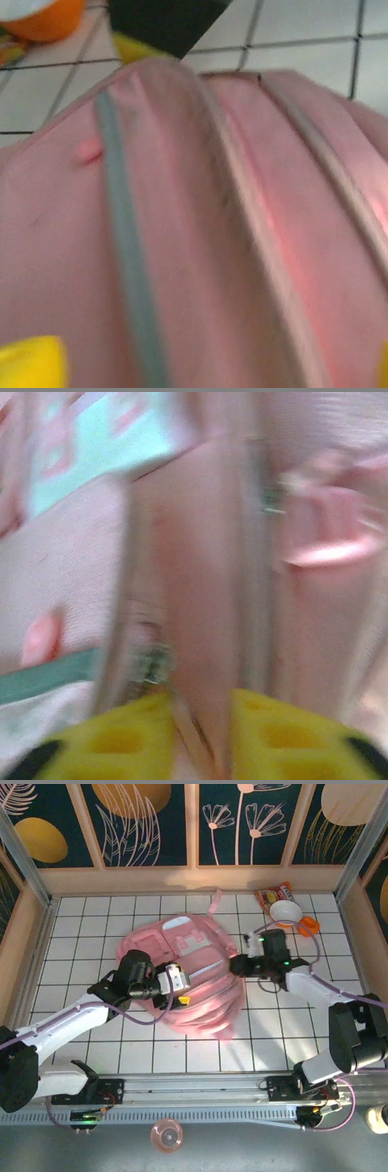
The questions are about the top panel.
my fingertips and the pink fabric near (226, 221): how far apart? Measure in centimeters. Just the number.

5.7

